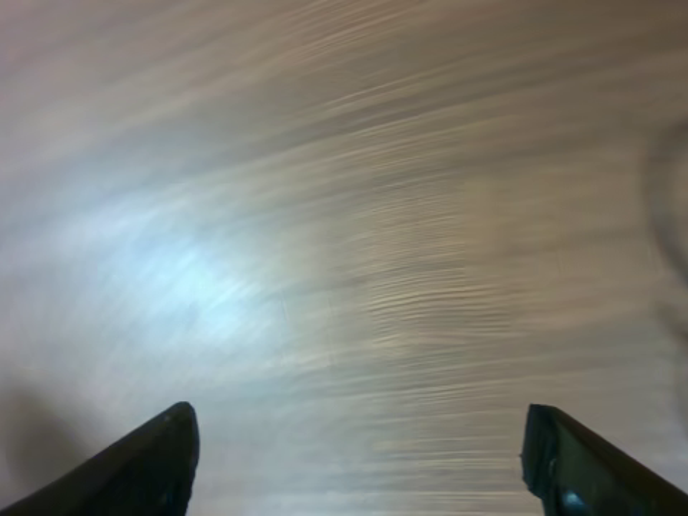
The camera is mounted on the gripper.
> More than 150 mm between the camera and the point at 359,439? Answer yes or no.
yes
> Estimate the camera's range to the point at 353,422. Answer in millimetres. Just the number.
308
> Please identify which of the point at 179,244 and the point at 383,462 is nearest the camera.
point at 383,462
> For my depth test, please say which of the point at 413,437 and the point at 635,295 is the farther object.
point at 413,437
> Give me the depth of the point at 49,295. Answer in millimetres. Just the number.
392
